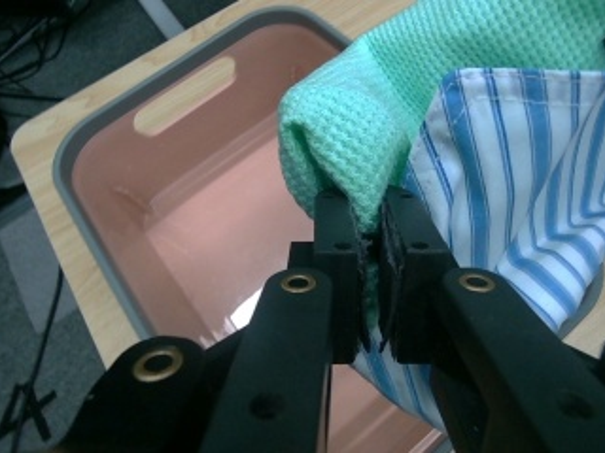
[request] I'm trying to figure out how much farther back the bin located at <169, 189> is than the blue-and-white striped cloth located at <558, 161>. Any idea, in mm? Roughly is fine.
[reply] 218
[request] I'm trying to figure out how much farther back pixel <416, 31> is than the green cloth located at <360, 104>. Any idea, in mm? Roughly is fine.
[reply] 26
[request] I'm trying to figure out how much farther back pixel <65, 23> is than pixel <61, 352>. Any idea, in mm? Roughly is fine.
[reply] 566
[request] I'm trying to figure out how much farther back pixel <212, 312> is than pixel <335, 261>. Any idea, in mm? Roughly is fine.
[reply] 207
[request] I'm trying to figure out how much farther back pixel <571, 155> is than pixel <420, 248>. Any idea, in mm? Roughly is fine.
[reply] 36
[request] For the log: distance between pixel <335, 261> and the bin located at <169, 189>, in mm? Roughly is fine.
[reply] 280
